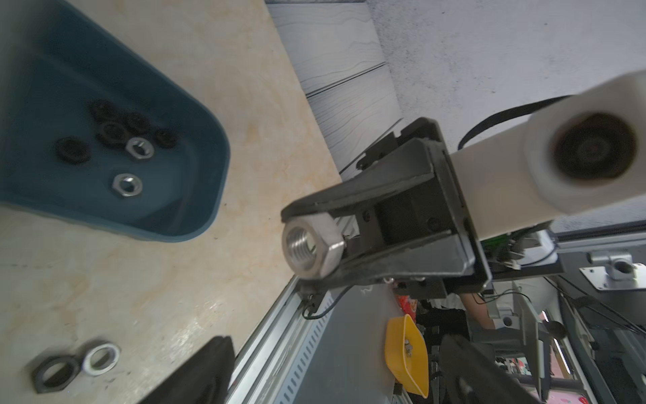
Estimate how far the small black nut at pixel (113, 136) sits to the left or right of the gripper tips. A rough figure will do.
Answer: left 0.23 m
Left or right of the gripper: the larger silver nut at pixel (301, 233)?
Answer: left
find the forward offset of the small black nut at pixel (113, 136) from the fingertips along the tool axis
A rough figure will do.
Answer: 0.18 m
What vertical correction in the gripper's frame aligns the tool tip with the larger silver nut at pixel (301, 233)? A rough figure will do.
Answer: up 0.04 m
